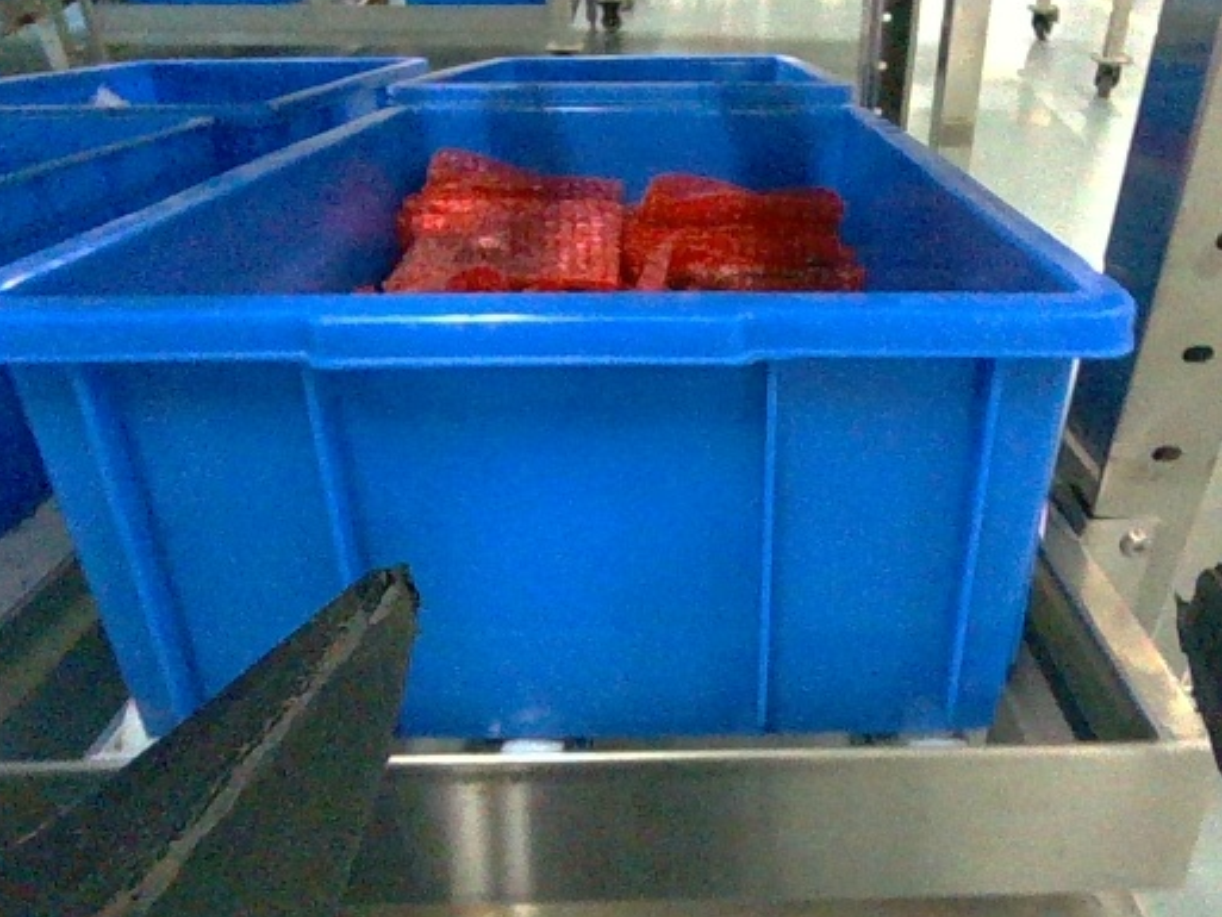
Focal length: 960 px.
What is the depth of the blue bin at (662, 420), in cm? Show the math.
Real span ~ 30.8 cm
Opposite edges: (32, 420), (1058, 420)
Span in pixels = 1058 - 32 = 1026 px
Depth = focal length * real span / span in pixels = 960 * 30.8 / 1026 = 28.8 cm
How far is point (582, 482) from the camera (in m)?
0.292
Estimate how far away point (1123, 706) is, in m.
0.337
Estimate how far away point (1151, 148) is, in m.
0.369
